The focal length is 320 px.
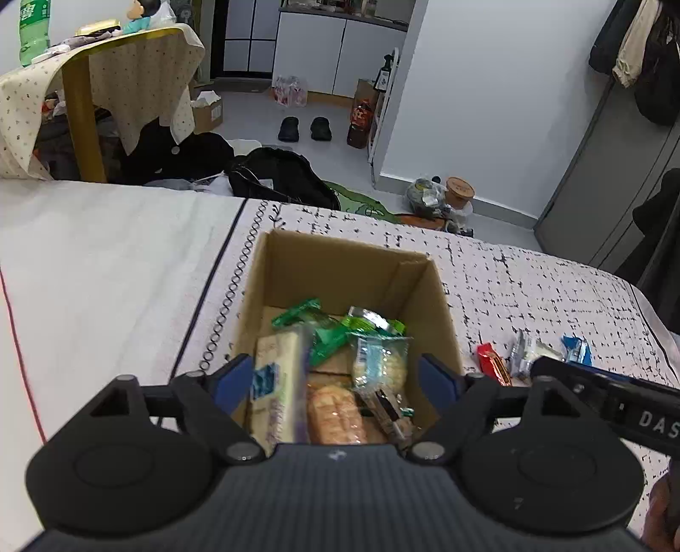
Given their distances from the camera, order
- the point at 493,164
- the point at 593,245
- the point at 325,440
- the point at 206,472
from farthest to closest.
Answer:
the point at 493,164 > the point at 593,245 > the point at 325,440 > the point at 206,472

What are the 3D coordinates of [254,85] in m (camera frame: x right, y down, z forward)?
(-0.720, -1.738, 2.331)

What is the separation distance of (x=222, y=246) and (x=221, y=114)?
167.7 cm

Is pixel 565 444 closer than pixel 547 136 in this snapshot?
Yes

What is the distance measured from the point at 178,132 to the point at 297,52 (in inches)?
67.42

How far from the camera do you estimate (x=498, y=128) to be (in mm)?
1141

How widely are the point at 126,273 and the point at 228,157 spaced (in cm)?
107.2

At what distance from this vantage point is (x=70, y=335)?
0.835ft

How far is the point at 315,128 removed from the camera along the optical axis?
166.9 centimetres

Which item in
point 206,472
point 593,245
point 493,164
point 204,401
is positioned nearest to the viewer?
point 206,472

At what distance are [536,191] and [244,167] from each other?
1389mm

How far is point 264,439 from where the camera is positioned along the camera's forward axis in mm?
200

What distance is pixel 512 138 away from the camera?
1163 mm

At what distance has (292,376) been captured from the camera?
232 mm

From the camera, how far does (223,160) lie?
1.18 m

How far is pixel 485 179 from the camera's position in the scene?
52.83 inches

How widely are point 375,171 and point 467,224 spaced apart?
0.51 m

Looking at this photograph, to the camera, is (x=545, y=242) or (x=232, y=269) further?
(x=545, y=242)

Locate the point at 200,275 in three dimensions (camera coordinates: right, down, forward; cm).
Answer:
(-15.7, -0.9, 34.5)

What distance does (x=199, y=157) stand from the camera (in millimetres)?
1140

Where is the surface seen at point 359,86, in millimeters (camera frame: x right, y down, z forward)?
(153, -1298, 1794)

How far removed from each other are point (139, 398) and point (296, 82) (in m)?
2.38
